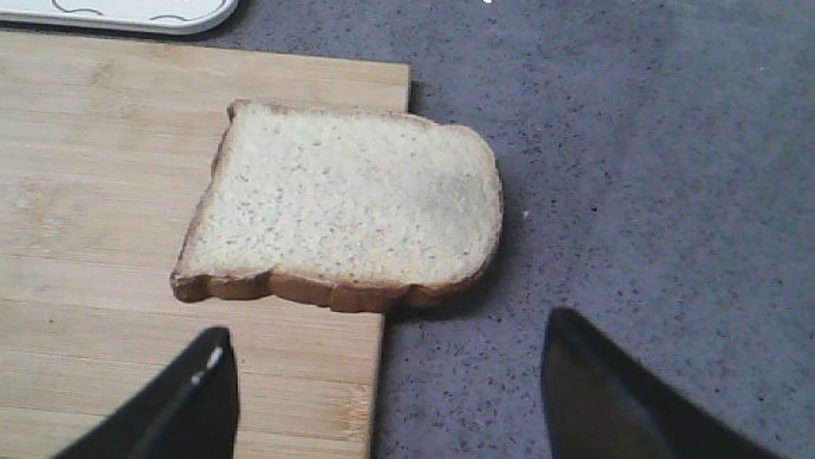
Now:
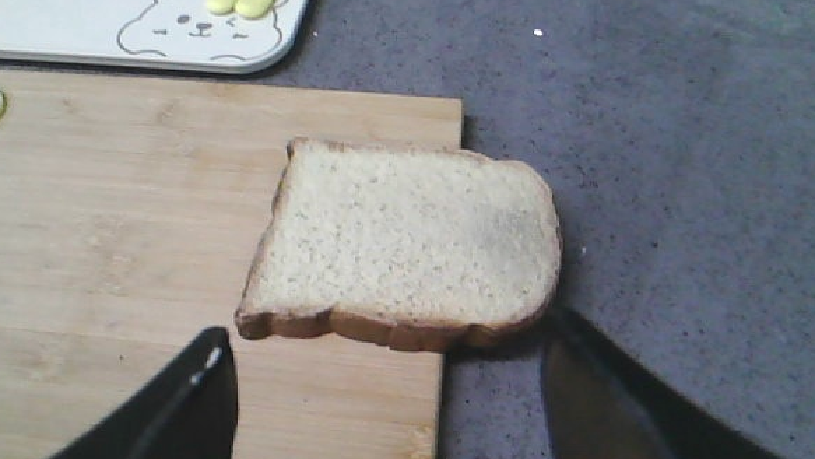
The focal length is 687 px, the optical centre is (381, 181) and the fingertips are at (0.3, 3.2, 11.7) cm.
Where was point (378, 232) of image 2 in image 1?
[320, 195]
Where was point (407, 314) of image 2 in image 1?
[348, 275]
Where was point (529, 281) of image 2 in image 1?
[470, 243]
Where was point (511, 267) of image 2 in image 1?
[453, 230]
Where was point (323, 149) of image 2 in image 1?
[266, 111]
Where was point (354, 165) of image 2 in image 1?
[297, 129]
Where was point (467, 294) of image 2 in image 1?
[408, 256]
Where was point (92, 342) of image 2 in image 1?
[20, 305]
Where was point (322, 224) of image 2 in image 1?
[263, 187]
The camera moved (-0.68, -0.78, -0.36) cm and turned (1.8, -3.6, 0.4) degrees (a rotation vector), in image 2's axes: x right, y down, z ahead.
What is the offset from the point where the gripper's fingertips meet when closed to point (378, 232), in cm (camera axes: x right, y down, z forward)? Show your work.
Same point in image 1: (320, 195)
Lens distortion: small
Without the rotation = (320, 195) rotated by (-1.8, 3.6, -0.4) degrees = (363, 217)
Shift in x = 363 − 378 = -15 px
Pixels from centre = 363 − 381 = -18 px
Depth = (focal length × move right − pixels from centre × move ahead) / shift = (687 × (-0.68) − (-18) × (-0.36)) / (-15) = (-467.16 − 6.48) / (-15) = -473.64 / (-15) = 31.6 cm
Right of the camera = (x − centre x) × depth / focal length = (378 − 381) × 31.6 / 687 = -0.1 cm
Down from the camera = (y − centre y) × depth / focal length = (232 − 181) × 31.6 / 687 = 2.3 cm
From the fingertips = (right, down, depth) − fingertips = (-0.1, 2.3, 31.6) − (0.3, 3.2, 11.7) = (-0.4, -0.9, 19.9) cm
Would closing now pinch that exact spot? no
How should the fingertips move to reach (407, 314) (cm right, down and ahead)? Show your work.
Same point in image 1: (348, 275)
Lens distortion: small
Without the rotation = (348, 275) rotated by (-1.8, 3.6, -0.4) degrees = (392, 297)
Shift in y = 297 − 314 = -17 px
Pixels from centre = 297 − 181 = 116 px
Depth = (focal length × move down − pixels from centre × move ahead) / shift = (687 × (-0.78) − 116 × (-0.36)) / (-17) = (-535.86 − (-41.76)) / (-17) = -494.1 / (-17) = 29.1 cm
Right of the camera = (x − centre x) × depth / focal length = (407 − 381) × 29.1 / 687 = 1.1 cm
Down from the camera = (y − centre y) × depth / focal length = (314 − 181) × 29.1 / 687 = 5.6 cm
From the fingertips = (right, down, depth) − fingertips = (1.1, 5.6, 29.1) − (0.3, 3.2, 11.7) = (0.8, 2.4, 17.4) cm
Would closing now pinch that exact spot? no
